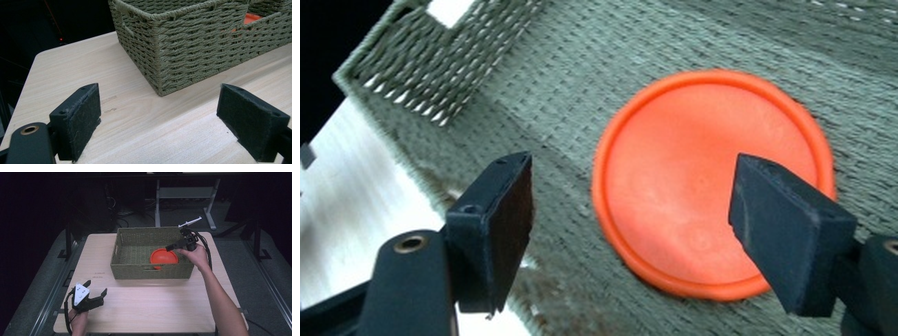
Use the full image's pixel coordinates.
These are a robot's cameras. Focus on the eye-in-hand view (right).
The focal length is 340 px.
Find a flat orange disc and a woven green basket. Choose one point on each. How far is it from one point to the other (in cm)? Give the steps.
Flat orange disc: pixel (711, 181), depth ≈ 22.4 cm
Woven green basket: pixel (643, 33), depth ≈ 30.5 cm
Gap in the image plane ≈ 13.1 cm
Depth gap = 30.5 - 22.4 = 8.1 cm
Total distance = √(gap in the image plane² + depth gap²) = √(13.1² + 8.1²) = 15.4 cm
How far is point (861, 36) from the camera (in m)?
0.231
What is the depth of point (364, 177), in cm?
40.7
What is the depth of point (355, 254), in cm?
36.7
